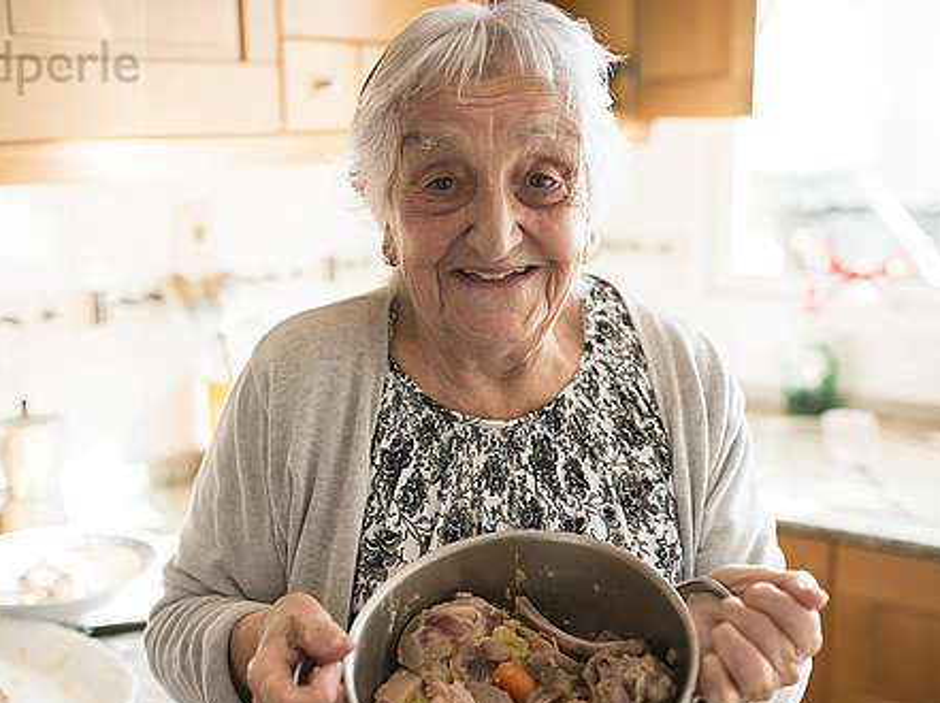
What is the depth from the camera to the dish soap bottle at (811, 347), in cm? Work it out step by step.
Opposite edges: (812, 280), (811, 416)
Physical span across the line of sight ≈ 30.9 cm
Span in the image = √((812 − 811)² + (416 − 280)²) = 136 px
Focal length ≈ 1050 px
Distance = focal length × physical span ÷ span in the image = 1050 × 30.9 ÷ 136 = 238.6 cm
